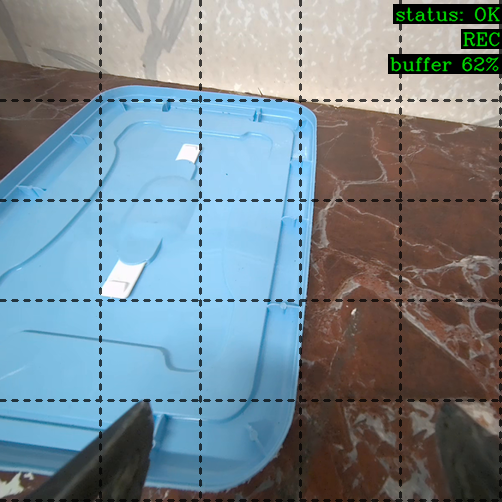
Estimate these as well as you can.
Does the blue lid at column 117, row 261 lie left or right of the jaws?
left
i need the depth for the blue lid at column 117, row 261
20.1 centimetres
